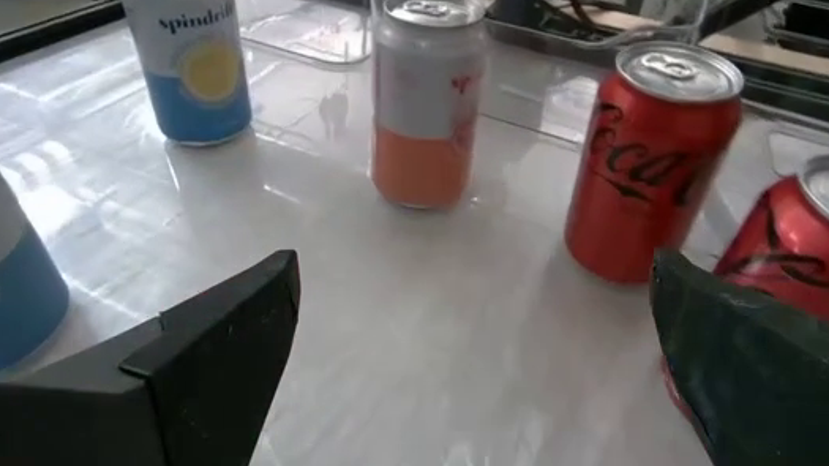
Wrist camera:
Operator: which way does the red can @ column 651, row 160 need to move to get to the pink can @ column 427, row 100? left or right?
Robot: left
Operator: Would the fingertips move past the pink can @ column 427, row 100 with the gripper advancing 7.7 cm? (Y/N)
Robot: N
